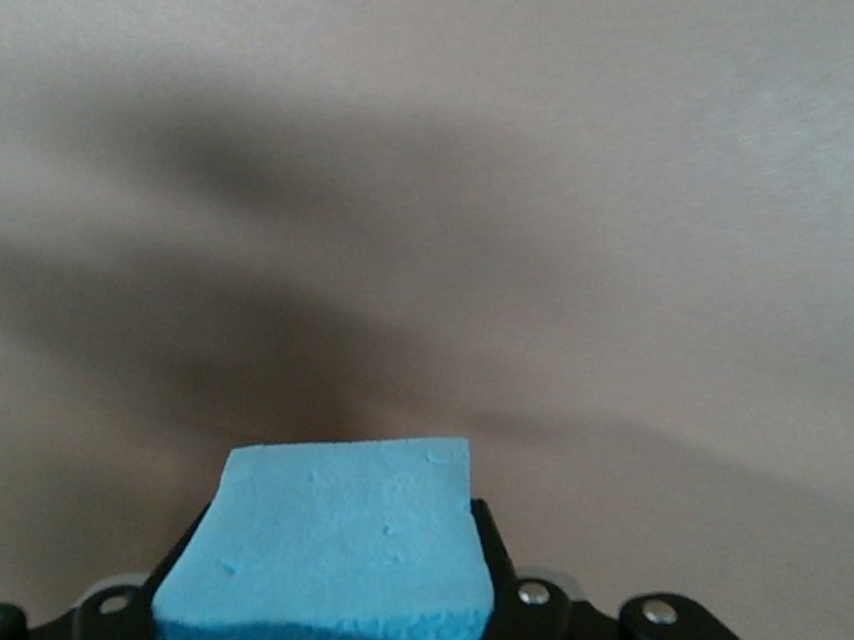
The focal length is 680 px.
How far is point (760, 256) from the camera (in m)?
0.214
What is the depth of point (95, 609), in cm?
11.0
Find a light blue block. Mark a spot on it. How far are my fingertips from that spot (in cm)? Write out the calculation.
Where the fingertips would meet: at (347, 526), depth ~ 16.4 cm
Light blue block: at (330, 576), depth ~ 11.2 cm
Ahead = object depth - fingertip depth = 11.2 - 16.4 = -5.2 cm
Right of the fingertips ~ 0.1 cm
Down from the fingertips ~ -1.1 cm
Straight-line distance = sqrt(ahead**2 + right**2 + down**2) = sqrt((-5.2)**2 + 0.1**2 + (-1.1)**2) = 5.3 cm
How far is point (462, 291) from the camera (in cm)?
24.0
